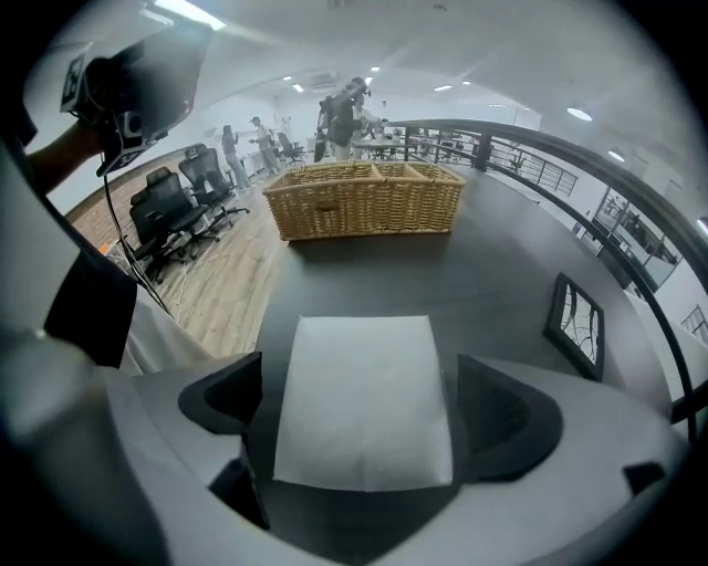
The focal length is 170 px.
In this picture, how far from the camera is the woven wicker basket at (366, 206), in cm?

It's roughly 24.1 centimetres from the lens.

How far does the surface at (207, 297) lie from the point of view of this shot, in cm?

I'd say 121.8 centimetres.

Quick sanity check: the surface at (401, 237) more than 50 centimetres out from the camera? True or false?

False

